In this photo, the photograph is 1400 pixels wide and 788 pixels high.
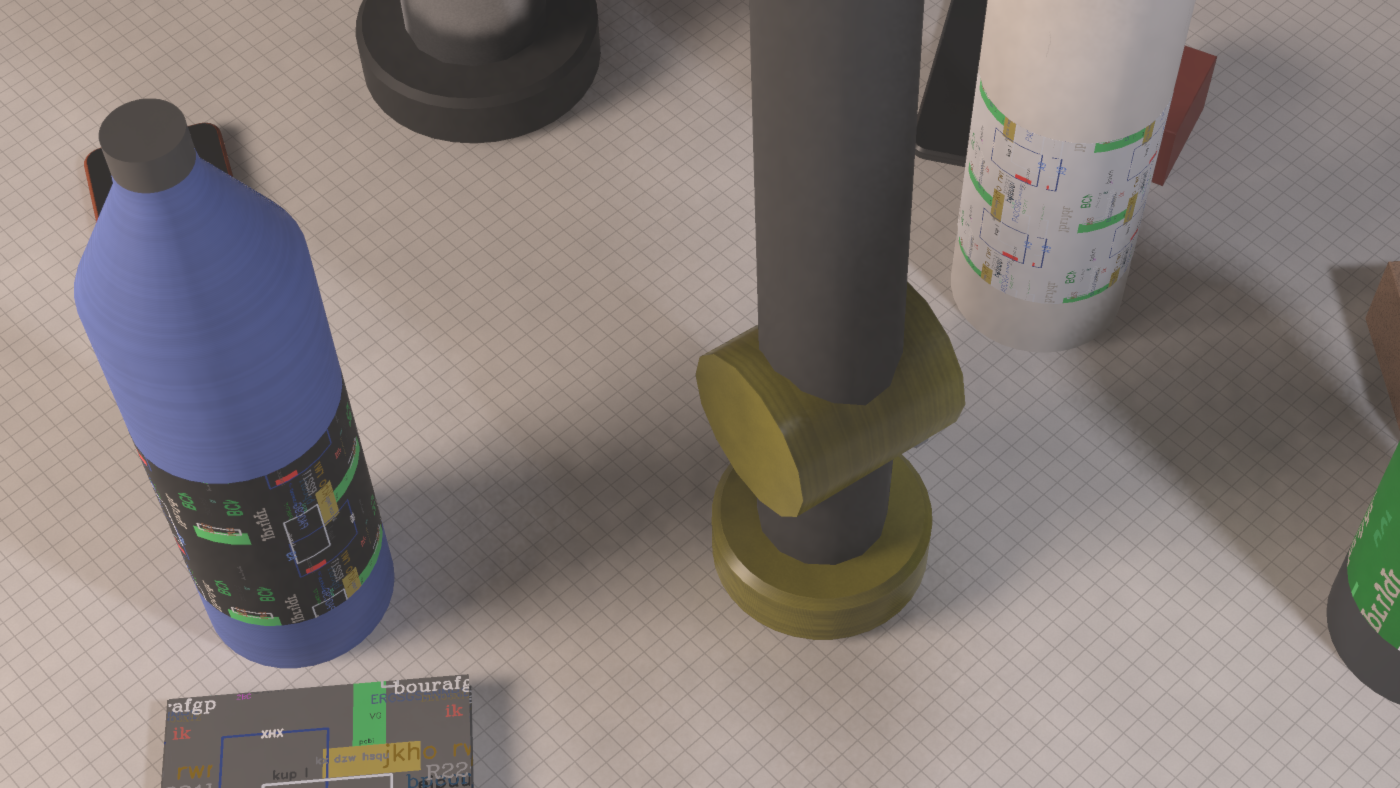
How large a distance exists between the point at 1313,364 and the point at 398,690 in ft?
1.568

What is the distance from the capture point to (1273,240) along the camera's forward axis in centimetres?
106.9

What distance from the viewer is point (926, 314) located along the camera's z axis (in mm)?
836

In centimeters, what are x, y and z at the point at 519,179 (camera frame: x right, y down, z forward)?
(-9.7, -11.6, 110.2)

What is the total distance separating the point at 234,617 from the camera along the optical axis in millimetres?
901

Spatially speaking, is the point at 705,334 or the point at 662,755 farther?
the point at 705,334

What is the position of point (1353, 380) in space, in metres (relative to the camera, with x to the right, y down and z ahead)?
(0.325, -0.007, 1.016)

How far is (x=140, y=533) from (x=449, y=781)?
208 millimetres

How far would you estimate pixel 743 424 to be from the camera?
84.3 centimetres

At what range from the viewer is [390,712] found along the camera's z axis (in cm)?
90.5

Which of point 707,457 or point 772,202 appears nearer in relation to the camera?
point 772,202

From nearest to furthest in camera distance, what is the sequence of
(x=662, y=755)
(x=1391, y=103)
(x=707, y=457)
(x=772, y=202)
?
(x=772, y=202) → (x=662, y=755) → (x=707, y=457) → (x=1391, y=103)

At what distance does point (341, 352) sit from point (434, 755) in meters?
0.238

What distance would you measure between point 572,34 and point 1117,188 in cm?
33.3

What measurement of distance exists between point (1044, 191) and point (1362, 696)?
0.268 meters

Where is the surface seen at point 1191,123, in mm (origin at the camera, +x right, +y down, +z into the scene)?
(264, -145, 1099)

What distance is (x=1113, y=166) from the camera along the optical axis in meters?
0.919

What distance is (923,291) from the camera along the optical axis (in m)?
1.053

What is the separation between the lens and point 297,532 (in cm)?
84.7

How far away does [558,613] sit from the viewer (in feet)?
3.106

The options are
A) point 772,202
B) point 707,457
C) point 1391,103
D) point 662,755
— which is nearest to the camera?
point 772,202

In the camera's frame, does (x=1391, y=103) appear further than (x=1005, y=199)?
Yes

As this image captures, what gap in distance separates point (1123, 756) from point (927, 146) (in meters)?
0.360
